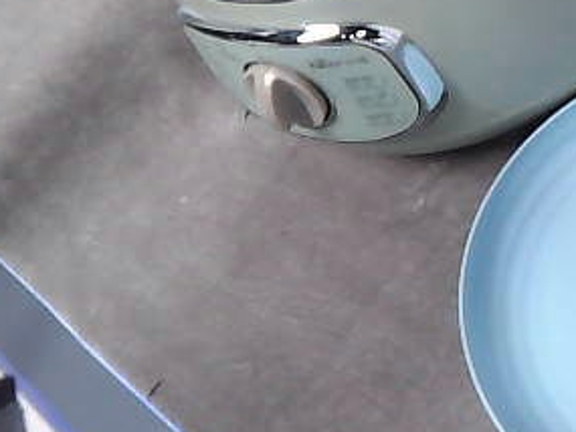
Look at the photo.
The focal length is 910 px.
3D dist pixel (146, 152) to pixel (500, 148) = 0.22 meters.
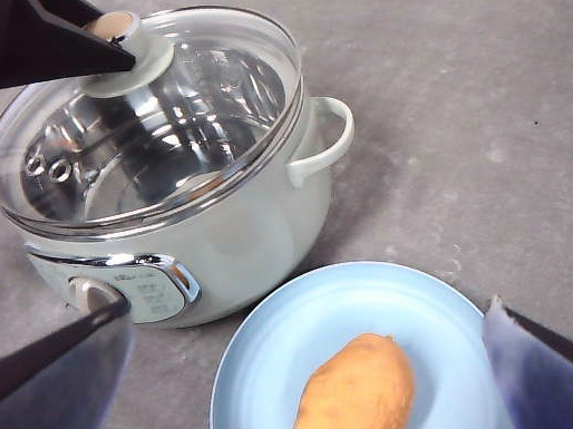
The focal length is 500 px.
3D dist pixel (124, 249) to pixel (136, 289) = 0.03 meters.
